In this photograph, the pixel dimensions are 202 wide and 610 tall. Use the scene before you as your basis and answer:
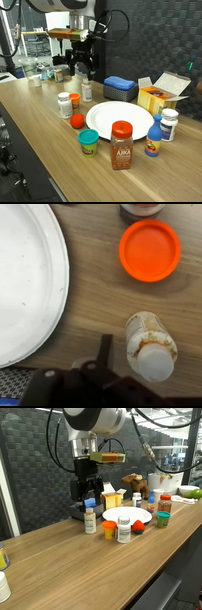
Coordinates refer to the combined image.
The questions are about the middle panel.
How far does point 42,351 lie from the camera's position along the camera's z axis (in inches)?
10.88

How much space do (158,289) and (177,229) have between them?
0.212 ft

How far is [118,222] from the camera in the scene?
0.240 metres

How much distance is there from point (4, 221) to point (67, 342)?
14.1 cm

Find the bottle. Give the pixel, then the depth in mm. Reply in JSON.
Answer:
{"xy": [151, 345], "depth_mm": 169}

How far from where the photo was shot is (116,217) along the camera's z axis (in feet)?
0.784

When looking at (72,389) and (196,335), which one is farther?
(196,335)

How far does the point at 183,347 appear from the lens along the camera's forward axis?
0.259 metres

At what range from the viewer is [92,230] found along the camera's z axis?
0.244 meters

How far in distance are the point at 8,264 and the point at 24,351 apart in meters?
0.092

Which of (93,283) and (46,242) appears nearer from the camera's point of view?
(46,242)

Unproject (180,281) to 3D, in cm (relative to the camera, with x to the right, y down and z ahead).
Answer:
(8.6, -2.6, 24.5)

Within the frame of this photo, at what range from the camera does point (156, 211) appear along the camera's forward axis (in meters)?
0.180

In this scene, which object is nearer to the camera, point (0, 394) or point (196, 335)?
point (0, 394)

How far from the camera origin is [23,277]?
0.854 feet

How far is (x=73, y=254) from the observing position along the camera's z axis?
251mm

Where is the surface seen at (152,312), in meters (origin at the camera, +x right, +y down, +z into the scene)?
(0.057, 0.008, 0.254)

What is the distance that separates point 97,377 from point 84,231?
17.7 centimetres
